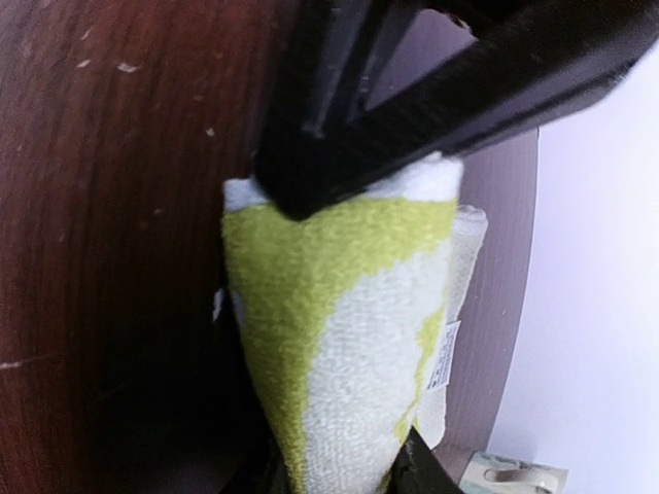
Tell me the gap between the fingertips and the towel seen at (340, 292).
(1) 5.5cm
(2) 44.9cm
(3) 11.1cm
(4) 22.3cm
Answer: 1
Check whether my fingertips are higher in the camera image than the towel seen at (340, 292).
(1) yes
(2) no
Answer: 2
